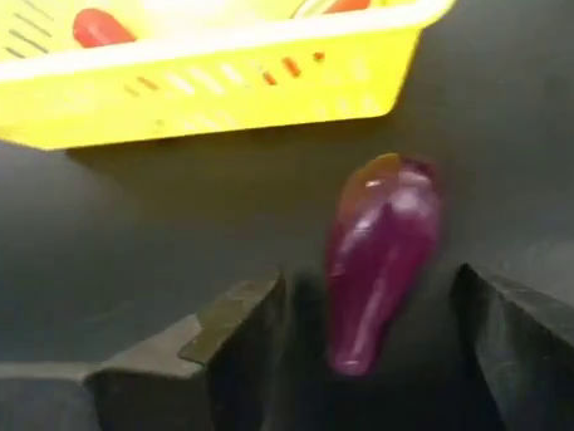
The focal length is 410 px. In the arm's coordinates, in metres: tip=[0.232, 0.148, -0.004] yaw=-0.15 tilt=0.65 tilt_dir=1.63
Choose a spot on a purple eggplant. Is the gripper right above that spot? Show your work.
Purple eggplant: pixel (387, 228)
Spot straight below the gripper: (376, 279)
Offset right in the image ≈ 0.003 m
Offset up in the image ≈ 0.011 m
Image right, in the arm's axes = (cos(yaw), sin(yaw)) = (cos(-0.15), sin(-0.15)) = (0.989, -0.149)
Image up, in the arm's axes = (-sin(yaw), cos(yaw)) = (0.149, 0.989)
Move = offset right · image right + offset up · image up = 0.003 · (0.989, -0.149) + 0.011 · (0.149, 0.989) = (0.005, 0.010) m
Goal = tip + move = (0.232, 0.148) + (0.005, 0.010) = (0.237, 0.158) m
Length of the move = √(0.005² + 0.010²) = 0.011 m
Lined up (within 0.02 m)? 0.011 < 0.02, so yes
